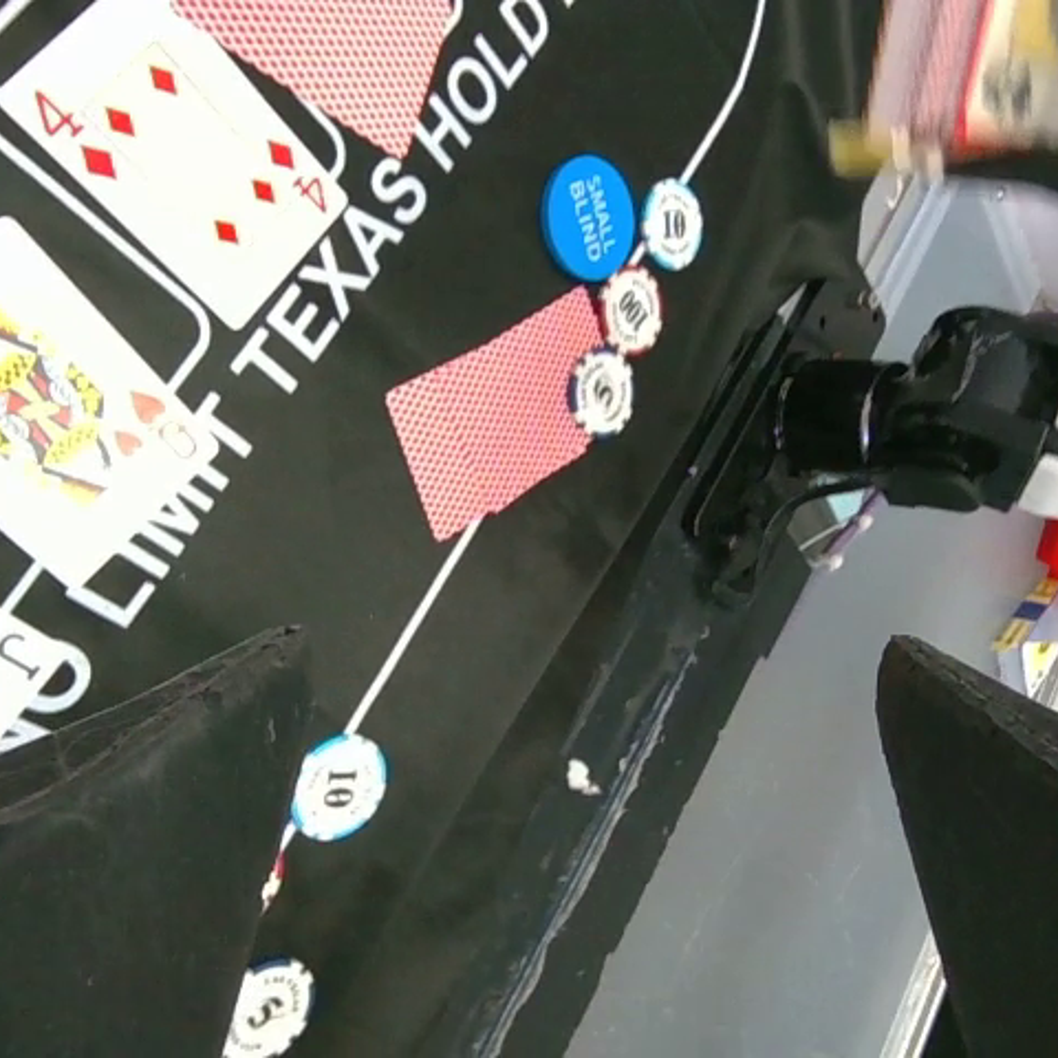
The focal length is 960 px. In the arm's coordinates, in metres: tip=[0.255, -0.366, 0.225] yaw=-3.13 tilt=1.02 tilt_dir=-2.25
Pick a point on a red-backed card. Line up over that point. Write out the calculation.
Red-backed card: pixel (347, 49)
Going straight down, the gripper lands at: (116, 519)
Error right in the picture ≈ 0.083 m
Error up in the picture ≈ 0.153 m
Picture right, in the arm's axes = (cos(yaw), sin(yaw)) = (cos(-3.13), sin(-3.13)) = (-1.000, -0.012)
Picture up, in the arm's axes = (-sin(yaw), cos(yaw)) = (0.012, -1.000)
Move = error right · picture right + error up · picture up = 0.083 · (-1.000, -0.012) + 0.153 · (0.012, -1.000) = (-0.081, -0.154) m
Goal = tip + move = (0.255, -0.366) + (-0.081, -0.154) = (0.174, -0.520) m
Length of the move = √((-0.081)² + (-0.154)²) = 0.174 m
Lined up before moving (within 0.02 m)? 0.174 ≥ 0.02, so no
